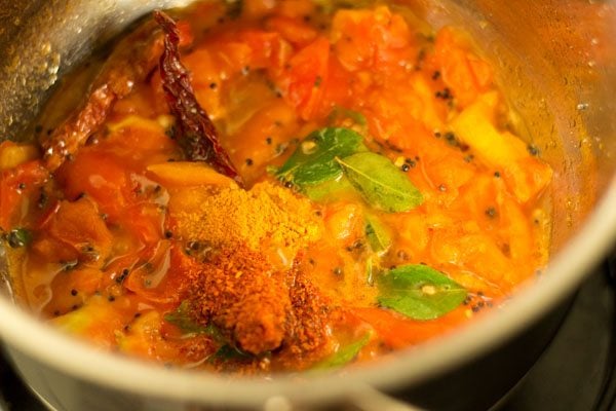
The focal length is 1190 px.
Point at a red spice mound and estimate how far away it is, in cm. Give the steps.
Location: (258, 302)
Edge pixels: (188, 270), (325, 335)
Apparent span = √((325 − 188)² + (335 − 270)²) = 152 px
Real span ≈ 4.3 cm
Distance = focal length × real span / apparent span = 1190 × 4.3 / 152 = 33.7 cm
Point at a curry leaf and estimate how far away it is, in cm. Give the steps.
Location: (419, 292)
Edge pixels: (378, 286), (465, 297)
Apparent span = √((465 − 378)² + (297 − 286)²) = 88 px
Real span ≈ 2.6 cm
Distance = focal length × real span / apparent span = 1190 × 2.6 / 88 = 35.2 cm
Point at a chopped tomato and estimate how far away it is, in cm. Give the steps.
Location: (307, 79)
Edge pixels: (302, 117), (318, 37)
Apparent span = √((318 − 302)² + (117 − 37)²) = 82 px
Real span ≈ 2.7 cm
Distance = focal length × real span / apparent span = 1190 × 2.7 / 82 = 39.2 cm
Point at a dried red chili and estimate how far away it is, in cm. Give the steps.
Location: (189, 106)
Edge pixels: (154, 13), (240, 184)
Apparent span = √((240 − 154)² + (184 − 13)²) = 191 px
Real span ≈ 6.1 cm
Distance = focal length × real span / apparent span = 1190 × 6.1 / 191 = 38.0 cm
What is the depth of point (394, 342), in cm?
34.4
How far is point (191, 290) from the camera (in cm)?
34.6
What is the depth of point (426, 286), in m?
0.352
